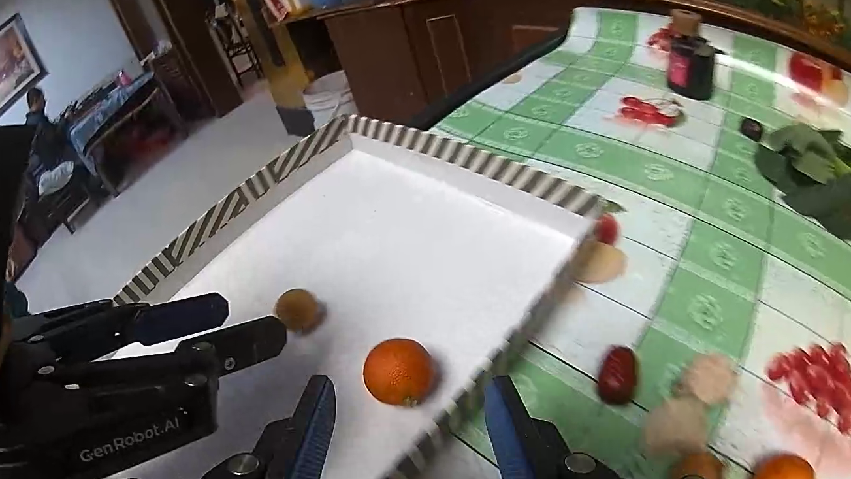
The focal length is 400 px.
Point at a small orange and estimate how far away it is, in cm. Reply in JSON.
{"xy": [398, 368], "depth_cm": 16.8}
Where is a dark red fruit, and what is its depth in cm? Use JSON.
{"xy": [620, 370], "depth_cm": 15.7}
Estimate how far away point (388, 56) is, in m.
1.33
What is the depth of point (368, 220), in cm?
27.6
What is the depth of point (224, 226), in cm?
28.0
